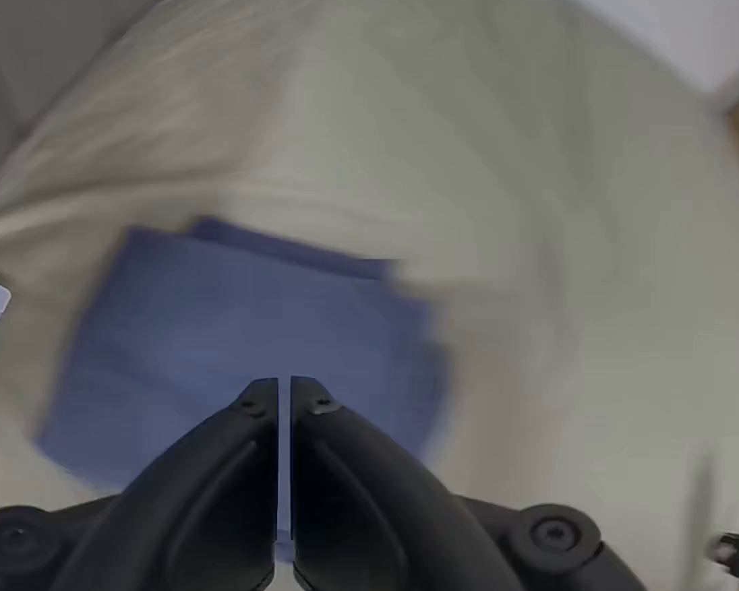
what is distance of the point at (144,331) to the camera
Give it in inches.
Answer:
I'd say 8.3 inches.
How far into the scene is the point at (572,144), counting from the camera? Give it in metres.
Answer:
About 0.430 metres.
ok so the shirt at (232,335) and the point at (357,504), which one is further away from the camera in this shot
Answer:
The shirt at (232,335) is the more distant one.
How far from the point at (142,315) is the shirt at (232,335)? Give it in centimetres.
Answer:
roughly 6.0 centimetres
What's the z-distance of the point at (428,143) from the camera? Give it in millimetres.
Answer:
354 millimetres.
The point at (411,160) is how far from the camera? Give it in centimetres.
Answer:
34.0 centimetres.
